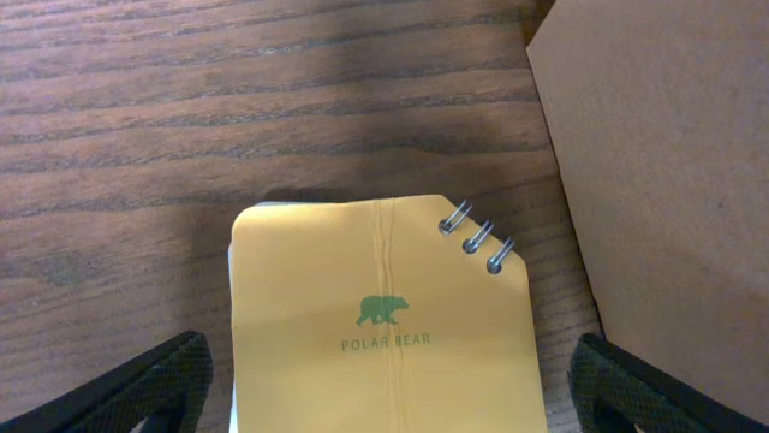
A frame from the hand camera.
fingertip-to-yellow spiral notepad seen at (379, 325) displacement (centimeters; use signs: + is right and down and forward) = -0.1, -0.1, +1.0
